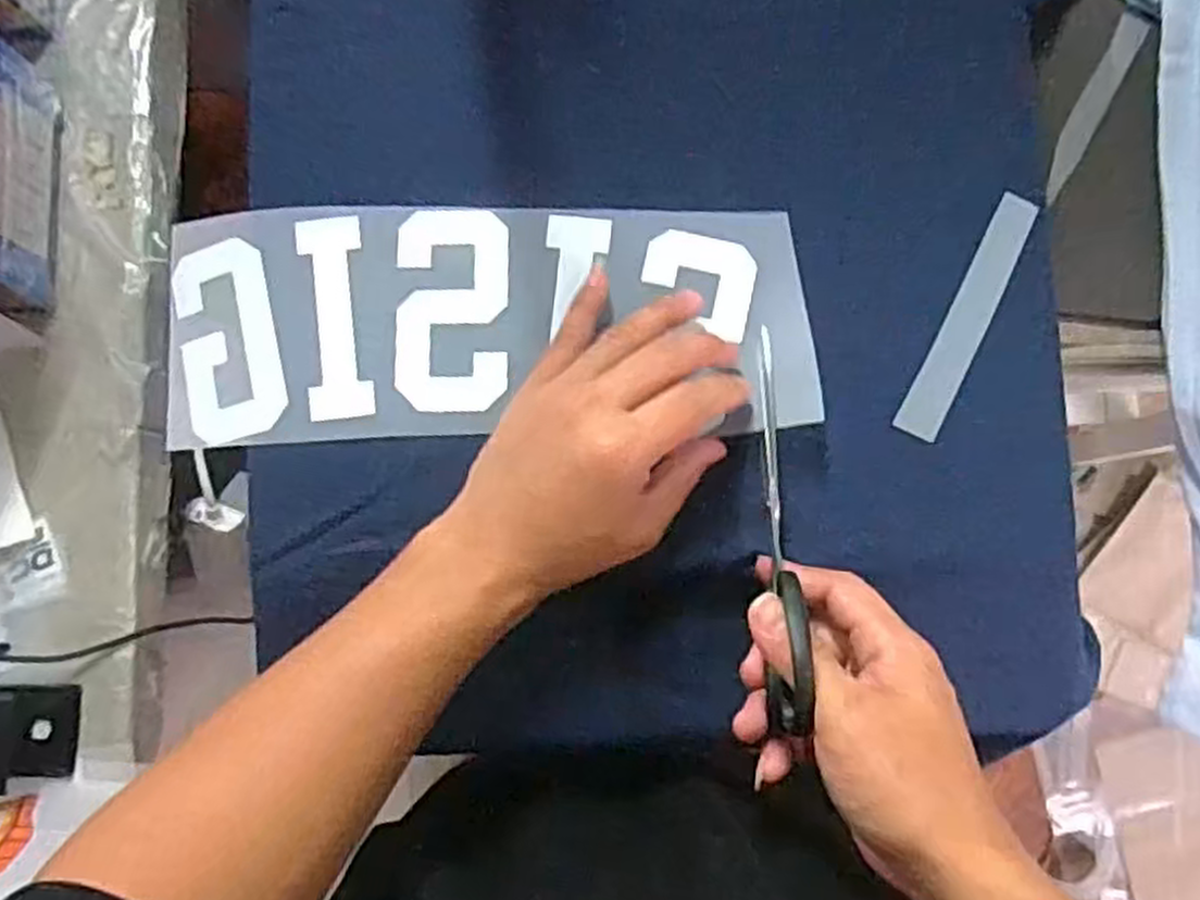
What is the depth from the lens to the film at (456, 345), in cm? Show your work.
Edges: (170, 332), (807, 312)
Physical span across the line of sight ≈ 31.7 cm
Apparent span = √((807 − 170)² + (332 − 312)²) = 637 px
Focal length ≈ 860 px
Distance = focal length × physical span ÷ apparent span = 860 × 31.7 ÷ 637 = 42.8 cm
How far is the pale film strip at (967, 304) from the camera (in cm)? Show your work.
Edges: (1027, 200), (911, 435)
Physical span across the line of sight ≈ 13.0 cm
Apparent span = √((1027 − 911)² + (435 − 200)²) = 262 px
Distance = focal length × physical span ÷ apparent span = 860 × 13.0 ÷ 262 = 42.7 cm
